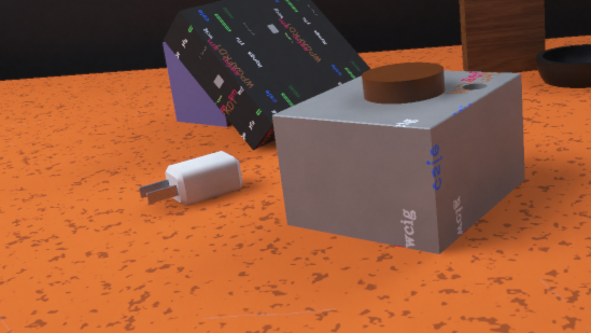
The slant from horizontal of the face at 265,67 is 47 degrees.
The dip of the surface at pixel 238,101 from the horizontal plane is 90 degrees.
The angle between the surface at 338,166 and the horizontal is 90 degrees.
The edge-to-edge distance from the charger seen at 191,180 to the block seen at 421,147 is 57 millimeters.
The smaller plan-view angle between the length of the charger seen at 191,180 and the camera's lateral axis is 30 degrees.
